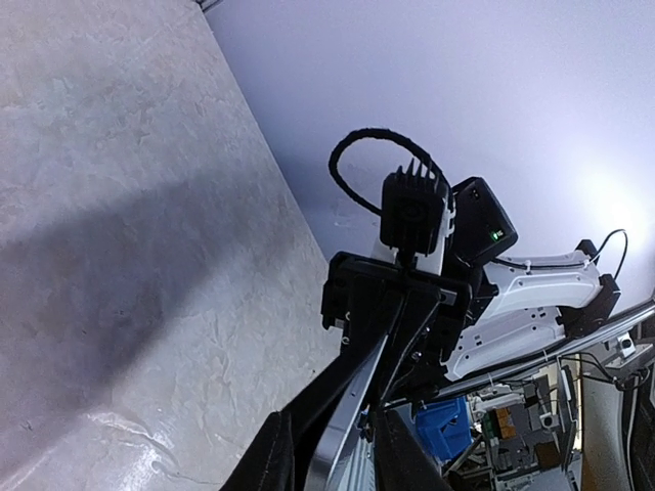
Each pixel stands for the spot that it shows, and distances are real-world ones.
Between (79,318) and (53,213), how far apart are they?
0.073 metres

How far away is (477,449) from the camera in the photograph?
3.243 m

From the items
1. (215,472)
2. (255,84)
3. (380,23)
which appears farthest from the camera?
(255,84)

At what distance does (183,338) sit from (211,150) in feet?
0.811

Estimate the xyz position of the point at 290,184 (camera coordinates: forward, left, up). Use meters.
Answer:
(0.711, 0.077, 0.122)

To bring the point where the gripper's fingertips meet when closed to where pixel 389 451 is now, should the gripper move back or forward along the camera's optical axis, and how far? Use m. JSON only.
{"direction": "back", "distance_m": 0.023}

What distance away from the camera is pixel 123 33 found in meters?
0.314

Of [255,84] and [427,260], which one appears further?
[255,84]

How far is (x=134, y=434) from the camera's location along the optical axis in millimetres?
191

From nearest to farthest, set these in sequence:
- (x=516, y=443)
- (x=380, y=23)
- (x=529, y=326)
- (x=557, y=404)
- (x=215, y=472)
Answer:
1. (x=215, y=472)
2. (x=529, y=326)
3. (x=380, y=23)
4. (x=557, y=404)
5. (x=516, y=443)

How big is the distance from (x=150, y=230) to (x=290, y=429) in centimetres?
24.8

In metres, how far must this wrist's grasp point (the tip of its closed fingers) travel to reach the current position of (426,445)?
0.874

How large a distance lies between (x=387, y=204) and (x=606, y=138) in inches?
26.18

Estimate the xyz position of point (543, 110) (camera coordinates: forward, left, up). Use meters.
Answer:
(0.569, -0.407, 0.256)

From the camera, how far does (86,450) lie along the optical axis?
0.506 ft

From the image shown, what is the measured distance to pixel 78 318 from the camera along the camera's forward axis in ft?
0.619

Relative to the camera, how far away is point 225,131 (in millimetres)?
477

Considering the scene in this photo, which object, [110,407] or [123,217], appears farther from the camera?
[123,217]

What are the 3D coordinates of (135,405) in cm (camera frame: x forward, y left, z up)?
(20.3, 13.0, -10.7)

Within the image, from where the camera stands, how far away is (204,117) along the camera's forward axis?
1.421ft

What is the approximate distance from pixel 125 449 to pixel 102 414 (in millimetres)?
27

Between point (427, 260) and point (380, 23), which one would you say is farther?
point (380, 23)

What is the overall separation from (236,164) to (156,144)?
0.162 m

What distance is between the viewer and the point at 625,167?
56.3 centimetres

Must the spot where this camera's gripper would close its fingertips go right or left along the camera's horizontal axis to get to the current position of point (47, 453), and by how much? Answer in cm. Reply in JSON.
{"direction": "left", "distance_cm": 15.4}

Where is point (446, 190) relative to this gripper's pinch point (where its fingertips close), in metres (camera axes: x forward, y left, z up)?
(0.093, -0.063, 0.081)

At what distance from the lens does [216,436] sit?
258 mm
